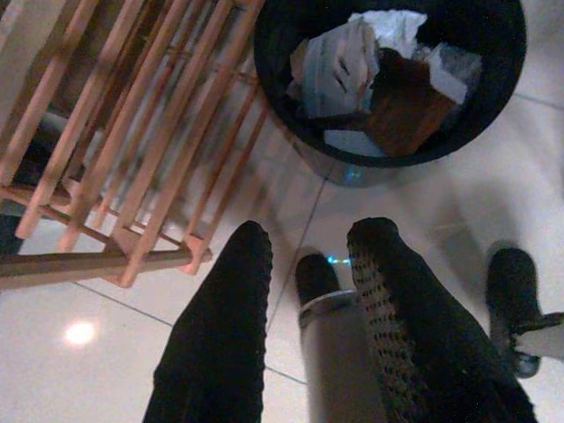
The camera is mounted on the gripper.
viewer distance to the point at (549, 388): 56.6cm
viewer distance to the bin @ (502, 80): 37.5cm
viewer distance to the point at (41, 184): 34.9cm
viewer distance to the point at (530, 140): 60.0cm
